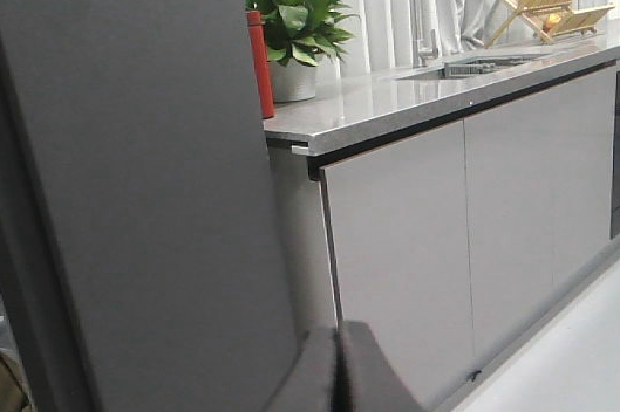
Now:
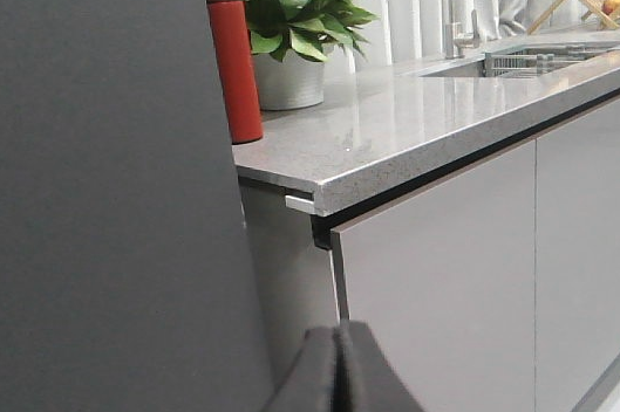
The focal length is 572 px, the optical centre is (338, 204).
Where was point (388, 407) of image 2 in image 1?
on the gripper
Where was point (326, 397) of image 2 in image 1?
on the gripper
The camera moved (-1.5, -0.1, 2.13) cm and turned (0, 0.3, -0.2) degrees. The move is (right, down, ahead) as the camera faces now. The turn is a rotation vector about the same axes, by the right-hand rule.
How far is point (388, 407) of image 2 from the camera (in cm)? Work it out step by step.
Match in image 1: it moves with the camera, so can't triangulate
Estimated depth ≈ 8.1 cm
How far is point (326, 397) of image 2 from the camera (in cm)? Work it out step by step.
Match in image 1: it moves with the camera, so can't triangulate
Estimated depth ≈ 8.4 cm
